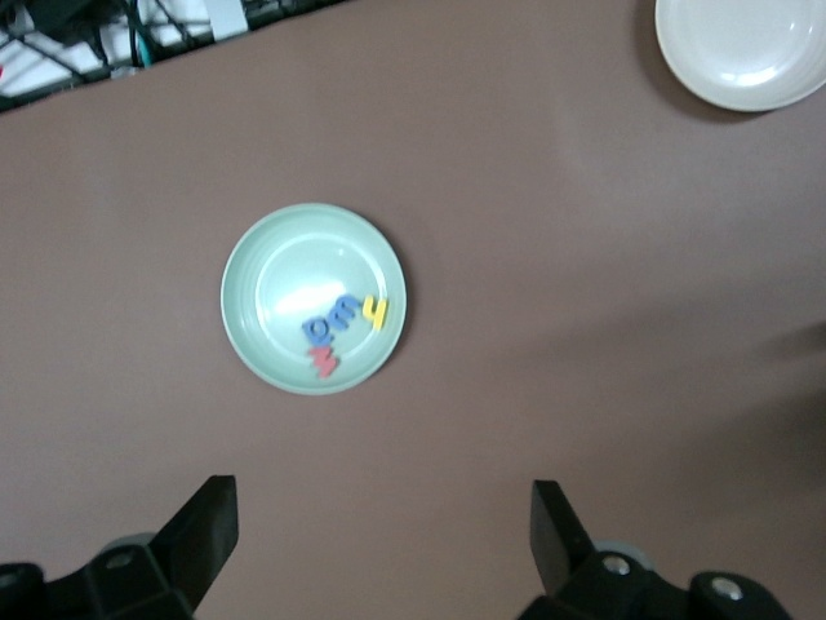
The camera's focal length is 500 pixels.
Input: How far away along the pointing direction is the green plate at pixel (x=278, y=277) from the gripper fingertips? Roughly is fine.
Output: 39 cm
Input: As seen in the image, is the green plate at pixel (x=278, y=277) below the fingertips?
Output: no
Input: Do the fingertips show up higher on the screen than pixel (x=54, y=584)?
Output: yes
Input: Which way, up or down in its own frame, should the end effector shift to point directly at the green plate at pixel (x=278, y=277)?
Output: up
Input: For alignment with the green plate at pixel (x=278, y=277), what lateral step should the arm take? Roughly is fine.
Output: left: 14 cm
